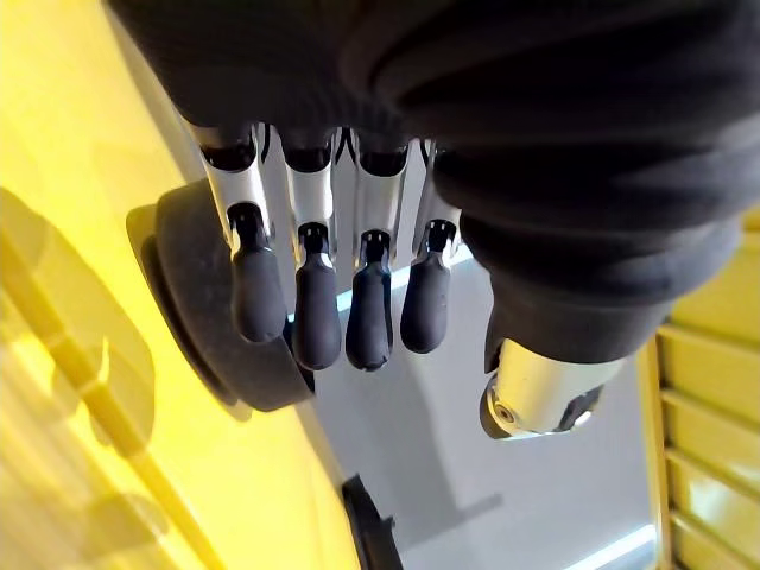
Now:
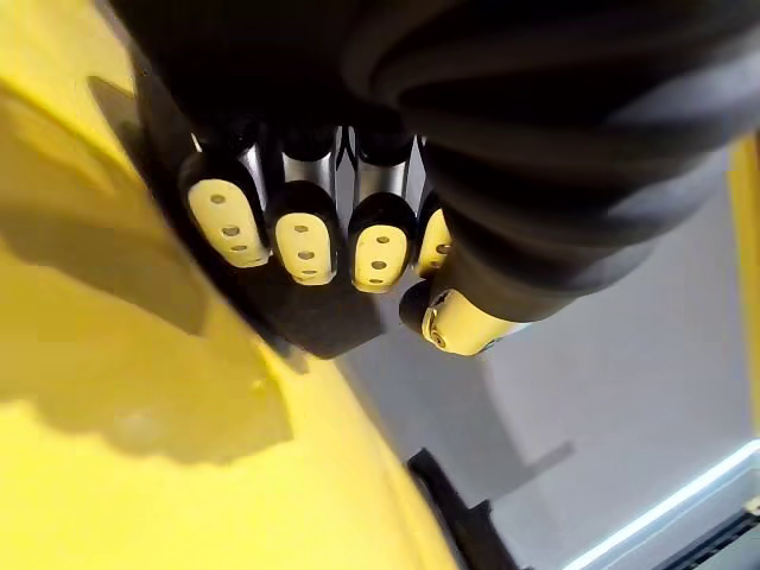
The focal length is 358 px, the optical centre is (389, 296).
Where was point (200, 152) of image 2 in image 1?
on the gripper
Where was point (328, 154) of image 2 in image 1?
on the gripper
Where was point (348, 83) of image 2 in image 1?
on the gripper
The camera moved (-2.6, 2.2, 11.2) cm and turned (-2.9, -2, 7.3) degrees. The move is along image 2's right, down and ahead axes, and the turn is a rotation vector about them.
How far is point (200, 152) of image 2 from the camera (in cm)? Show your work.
Match in image 1: it moves with the camera, so can't triangulate
Depth ≈ 9.2 cm
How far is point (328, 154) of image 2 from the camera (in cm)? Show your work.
Match in image 1: it moves with the camera, so can't triangulate
Depth ≈ 10.9 cm
